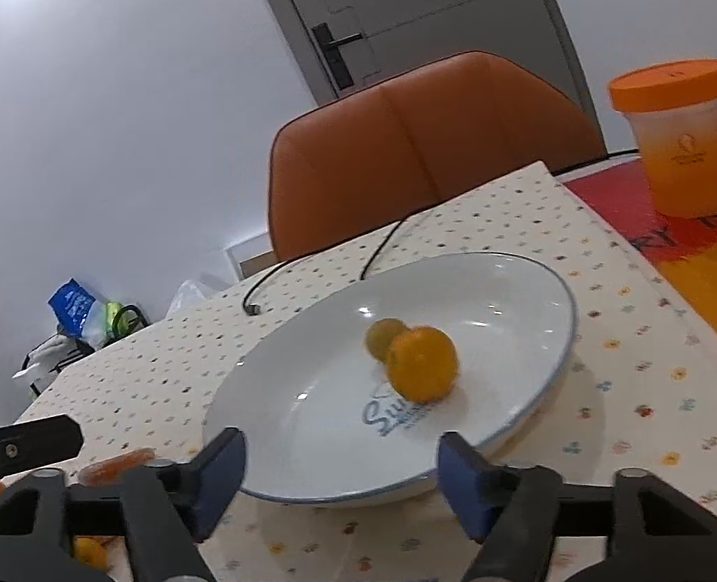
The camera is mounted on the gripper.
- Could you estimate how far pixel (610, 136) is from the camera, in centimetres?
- 155.6 cm
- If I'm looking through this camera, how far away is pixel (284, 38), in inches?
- 61.8 in
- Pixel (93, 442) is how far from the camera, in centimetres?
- 40.6 cm
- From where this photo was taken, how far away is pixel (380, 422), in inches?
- 10.7 in
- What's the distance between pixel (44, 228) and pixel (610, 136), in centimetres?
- 219.1 cm
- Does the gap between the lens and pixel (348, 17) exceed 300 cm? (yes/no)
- no
